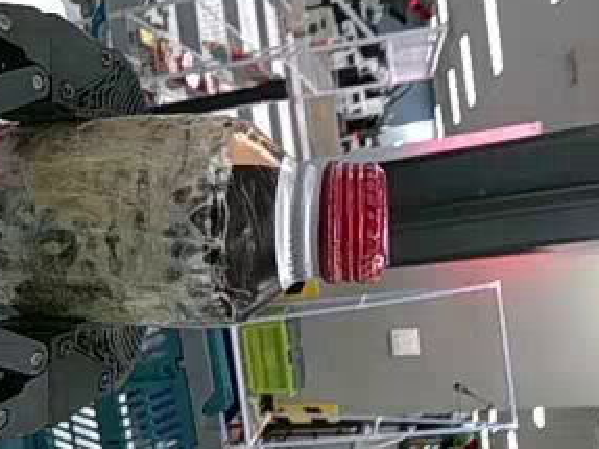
The vector from the point at (474, 195) to the bottle at (128, 222) has a length of 4.3 feet.
The distance from the camera to the bottle at (128, 222) is 0.4 feet.
Measured from the camera, the farther of the point at (474, 195) and the point at (259, 328) is the point at (259, 328).
The z-distance from the camera to the point at (533, 145) is 4.4 feet.
The point at (401, 36) lies at roughly 4.6 feet from the camera.
Of the two, the point at (159, 404) and the point at (451, 372), the farther is the point at (451, 372).
